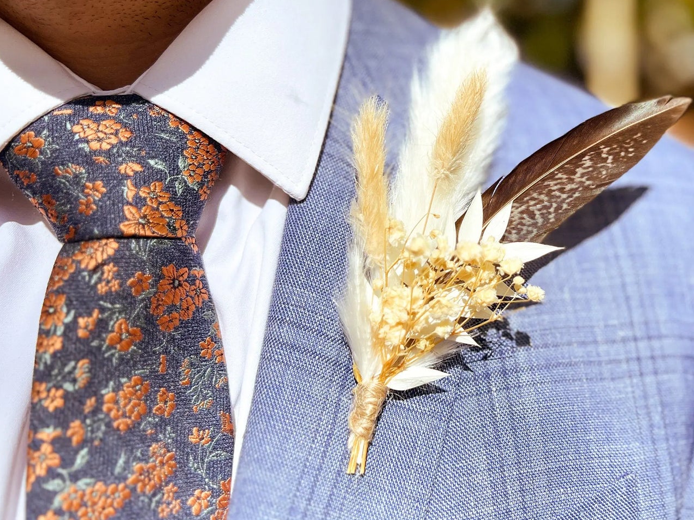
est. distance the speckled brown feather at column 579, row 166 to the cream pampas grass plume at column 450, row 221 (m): 0.043
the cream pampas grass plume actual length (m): 0.138
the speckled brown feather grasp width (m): 0.021
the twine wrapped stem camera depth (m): 0.312
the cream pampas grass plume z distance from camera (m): 0.317
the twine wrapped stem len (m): 0.028
